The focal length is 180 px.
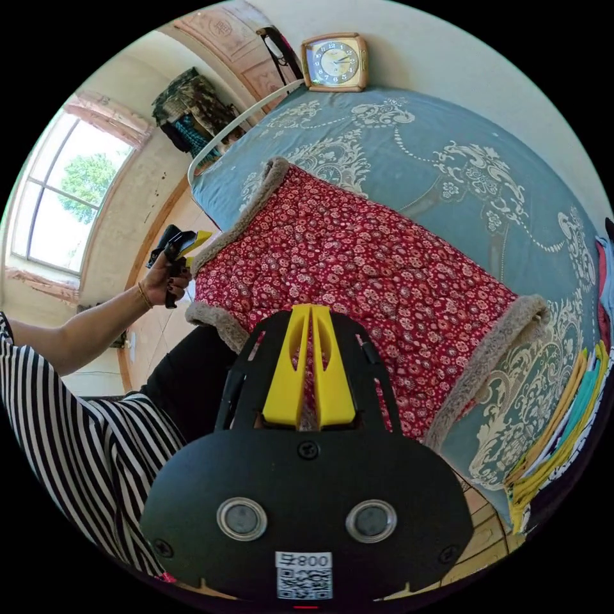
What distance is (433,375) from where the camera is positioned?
159 millimetres

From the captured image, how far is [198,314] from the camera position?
0.699 ft

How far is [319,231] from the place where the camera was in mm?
230

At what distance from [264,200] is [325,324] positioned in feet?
0.853

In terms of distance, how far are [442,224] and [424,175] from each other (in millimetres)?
122

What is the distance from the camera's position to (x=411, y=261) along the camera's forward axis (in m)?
0.185

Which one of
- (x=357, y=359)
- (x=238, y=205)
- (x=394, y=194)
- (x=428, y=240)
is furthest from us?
(x=238, y=205)

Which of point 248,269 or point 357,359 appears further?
point 248,269

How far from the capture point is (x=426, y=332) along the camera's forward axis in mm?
167

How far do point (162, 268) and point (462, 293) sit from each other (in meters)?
0.480

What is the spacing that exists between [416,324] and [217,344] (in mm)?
294

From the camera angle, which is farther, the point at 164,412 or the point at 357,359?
the point at 164,412

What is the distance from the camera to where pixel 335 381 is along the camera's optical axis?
72 mm

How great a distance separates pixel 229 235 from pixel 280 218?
8.6cm

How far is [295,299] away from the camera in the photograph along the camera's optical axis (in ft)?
0.698

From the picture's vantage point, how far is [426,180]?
24.5cm

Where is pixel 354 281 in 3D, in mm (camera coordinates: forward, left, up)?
(197, -50, 36)

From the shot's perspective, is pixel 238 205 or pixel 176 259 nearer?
pixel 176 259

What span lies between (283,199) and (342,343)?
0.264 metres

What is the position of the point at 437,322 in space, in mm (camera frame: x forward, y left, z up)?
(166, -139, -11)

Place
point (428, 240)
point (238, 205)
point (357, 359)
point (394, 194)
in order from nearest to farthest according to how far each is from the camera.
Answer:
point (357, 359) < point (428, 240) < point (394, 194) < point (238, 205)

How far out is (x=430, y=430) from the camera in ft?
0.460

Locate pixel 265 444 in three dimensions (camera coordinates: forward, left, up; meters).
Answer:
(0.046, 0.014, -0.040)
